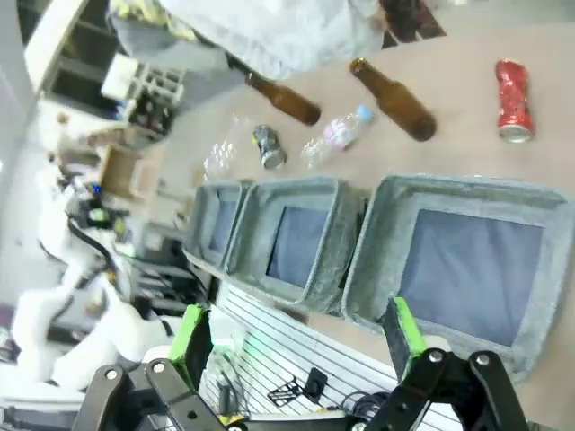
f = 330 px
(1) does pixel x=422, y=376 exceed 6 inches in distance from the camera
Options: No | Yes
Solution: No
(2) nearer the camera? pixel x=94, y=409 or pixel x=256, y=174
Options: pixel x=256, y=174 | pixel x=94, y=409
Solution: pixel x=94, y=409
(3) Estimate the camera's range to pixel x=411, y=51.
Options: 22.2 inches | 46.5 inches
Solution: 22.2 inches
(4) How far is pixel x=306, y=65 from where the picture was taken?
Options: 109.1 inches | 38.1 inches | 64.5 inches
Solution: 38.1 inches
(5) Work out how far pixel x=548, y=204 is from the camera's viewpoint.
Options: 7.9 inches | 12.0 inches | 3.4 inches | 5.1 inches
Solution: 12.0 inches
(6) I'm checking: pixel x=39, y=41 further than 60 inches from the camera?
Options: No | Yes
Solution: Yes
